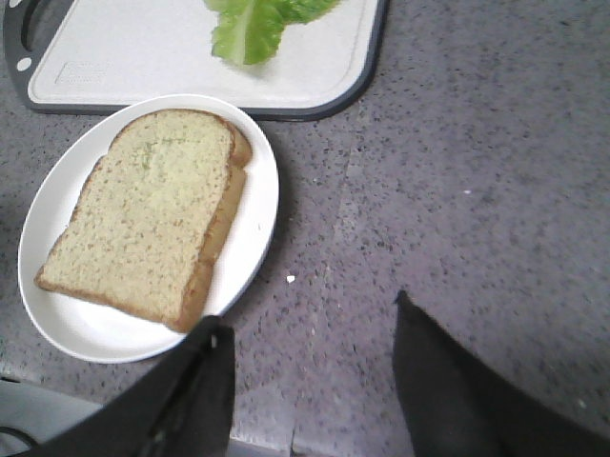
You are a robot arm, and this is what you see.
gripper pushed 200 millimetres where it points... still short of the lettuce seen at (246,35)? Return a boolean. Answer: True
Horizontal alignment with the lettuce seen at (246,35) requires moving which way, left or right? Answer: left
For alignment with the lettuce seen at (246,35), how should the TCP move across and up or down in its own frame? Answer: Left by 44 millimetres, then up by 74 millimetres
